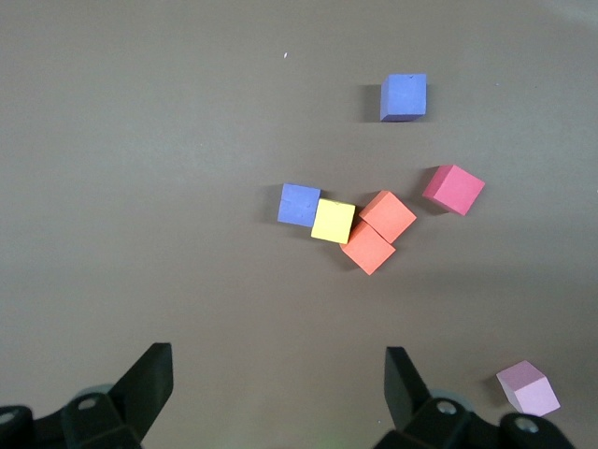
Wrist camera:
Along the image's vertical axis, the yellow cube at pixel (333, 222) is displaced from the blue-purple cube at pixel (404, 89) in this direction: down.
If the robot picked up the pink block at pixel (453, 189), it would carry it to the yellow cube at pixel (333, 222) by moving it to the left in the frame.
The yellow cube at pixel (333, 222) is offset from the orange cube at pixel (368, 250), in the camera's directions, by 58 millimetres to the left, 45 millimetres up and 4 millimetres back.
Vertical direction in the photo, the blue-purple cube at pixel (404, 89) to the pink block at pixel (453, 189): down.
